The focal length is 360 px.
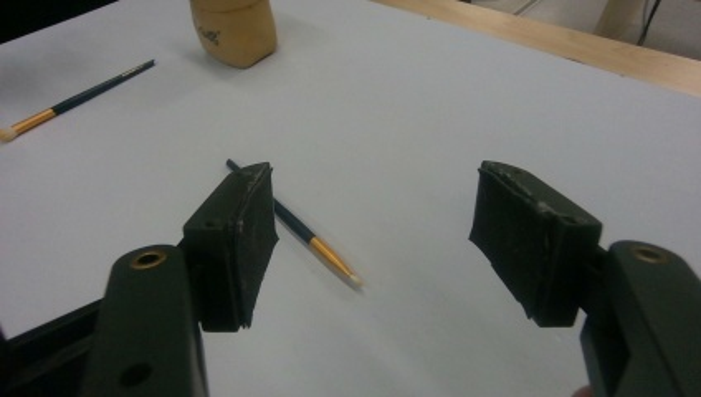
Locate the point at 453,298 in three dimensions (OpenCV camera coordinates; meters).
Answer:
(0.058, 0.056, 0.199)

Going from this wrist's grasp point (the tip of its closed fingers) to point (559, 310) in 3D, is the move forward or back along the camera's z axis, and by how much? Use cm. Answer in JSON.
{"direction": "back", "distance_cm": 3.3}

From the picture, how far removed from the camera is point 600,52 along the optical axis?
372 mm

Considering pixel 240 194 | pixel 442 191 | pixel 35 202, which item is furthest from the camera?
pixel 35 202

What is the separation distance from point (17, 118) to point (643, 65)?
0.610 metres

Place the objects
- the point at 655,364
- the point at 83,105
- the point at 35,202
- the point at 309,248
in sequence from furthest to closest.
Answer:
the point at 83,105
the point at 35,202
the point at 309,248
the point at 655,364

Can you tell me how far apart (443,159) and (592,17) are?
212.2 cm

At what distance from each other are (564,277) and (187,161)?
0.911 ft

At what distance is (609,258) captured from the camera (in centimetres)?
7.0

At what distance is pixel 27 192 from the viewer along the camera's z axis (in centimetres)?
27.8

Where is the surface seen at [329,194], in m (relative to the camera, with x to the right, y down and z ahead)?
(-0.014, -0.003, 0.254)

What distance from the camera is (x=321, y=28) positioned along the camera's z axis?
40.9cm

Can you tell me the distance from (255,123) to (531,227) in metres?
0.270

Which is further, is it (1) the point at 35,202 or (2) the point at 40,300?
(1) the point at 35,202

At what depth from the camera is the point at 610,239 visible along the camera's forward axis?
0.213 m

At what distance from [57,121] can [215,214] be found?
36.3 centimetres

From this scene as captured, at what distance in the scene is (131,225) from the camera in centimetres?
24.9

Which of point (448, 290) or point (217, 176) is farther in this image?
point (217, 176)

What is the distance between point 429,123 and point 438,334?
0.171m

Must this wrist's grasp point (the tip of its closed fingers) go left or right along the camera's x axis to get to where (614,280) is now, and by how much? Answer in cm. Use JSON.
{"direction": "right", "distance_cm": 4.0}

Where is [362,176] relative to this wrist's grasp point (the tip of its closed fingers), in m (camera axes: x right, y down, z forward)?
(0.001, -0.023, 0.150)

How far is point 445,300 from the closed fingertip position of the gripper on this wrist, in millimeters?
109

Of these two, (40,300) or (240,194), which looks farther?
(40,300)

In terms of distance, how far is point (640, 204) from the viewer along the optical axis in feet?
0.744

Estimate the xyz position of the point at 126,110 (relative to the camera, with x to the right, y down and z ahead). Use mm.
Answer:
(-211, -83, 338)

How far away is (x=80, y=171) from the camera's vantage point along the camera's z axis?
0.948ft

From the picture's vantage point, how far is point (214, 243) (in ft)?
0.242
